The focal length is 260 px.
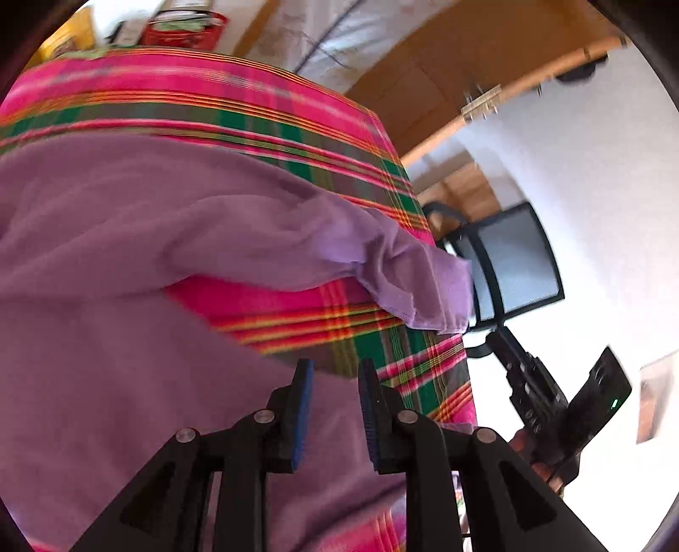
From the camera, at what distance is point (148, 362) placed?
0.123 meters

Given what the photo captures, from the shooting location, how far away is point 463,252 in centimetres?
108.3

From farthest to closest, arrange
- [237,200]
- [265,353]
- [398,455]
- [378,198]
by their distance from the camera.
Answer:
[378,198] → [265,353] → [237,200] → [398,455]

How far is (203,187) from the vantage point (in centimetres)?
18.3

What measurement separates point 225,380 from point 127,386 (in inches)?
2.73

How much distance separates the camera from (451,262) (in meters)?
0.367

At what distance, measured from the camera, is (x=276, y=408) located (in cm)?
8.6

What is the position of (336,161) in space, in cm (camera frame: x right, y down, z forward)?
(-0.1, -18.5, 31.8)

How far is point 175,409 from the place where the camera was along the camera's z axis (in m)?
0.124

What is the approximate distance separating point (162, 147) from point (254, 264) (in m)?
0.148

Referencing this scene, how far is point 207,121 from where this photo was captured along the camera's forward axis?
212 millimetres

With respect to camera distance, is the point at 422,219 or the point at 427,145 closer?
the point at 422,219

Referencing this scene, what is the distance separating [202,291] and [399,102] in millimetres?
1223

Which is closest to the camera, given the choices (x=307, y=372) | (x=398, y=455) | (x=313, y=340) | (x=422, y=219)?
(x=398, y=455)

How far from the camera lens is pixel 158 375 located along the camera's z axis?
0.409 ft

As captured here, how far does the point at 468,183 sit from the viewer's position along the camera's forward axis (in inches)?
40.24

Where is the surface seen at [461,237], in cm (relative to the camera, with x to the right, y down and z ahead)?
(55.8, -27.5, 105.5)

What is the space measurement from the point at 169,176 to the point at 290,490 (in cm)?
26.4

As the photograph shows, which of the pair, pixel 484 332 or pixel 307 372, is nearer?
pixel 307 372

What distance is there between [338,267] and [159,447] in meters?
0.208

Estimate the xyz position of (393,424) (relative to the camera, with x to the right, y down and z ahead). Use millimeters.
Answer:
(19, 42, 78)

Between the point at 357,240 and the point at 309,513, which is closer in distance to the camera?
the point at 309,513

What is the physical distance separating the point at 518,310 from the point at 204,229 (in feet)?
3.619
